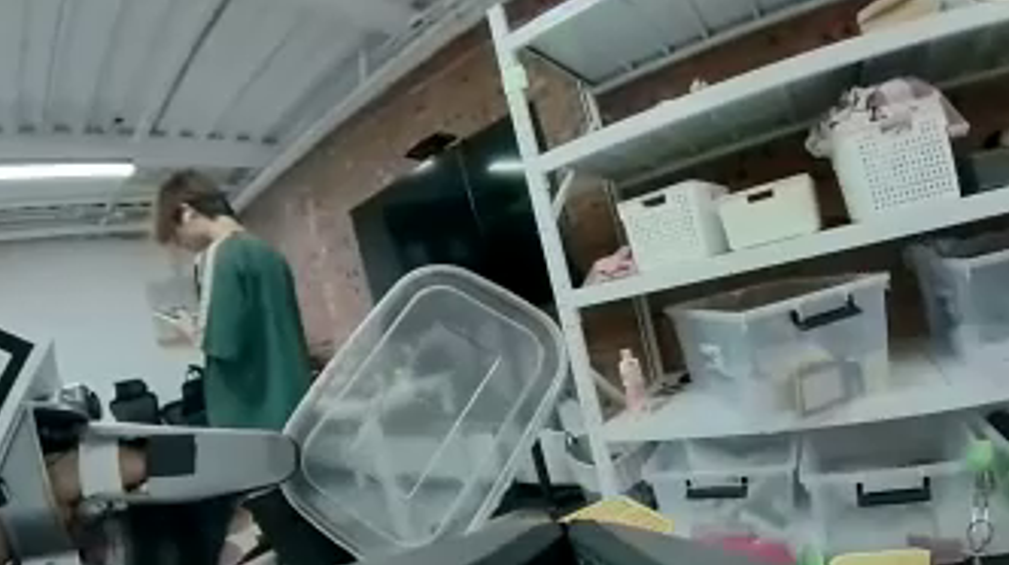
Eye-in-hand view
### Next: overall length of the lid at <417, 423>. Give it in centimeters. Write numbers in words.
Eighteen centimetres

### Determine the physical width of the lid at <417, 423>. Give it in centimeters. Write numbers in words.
Twelve centimetres

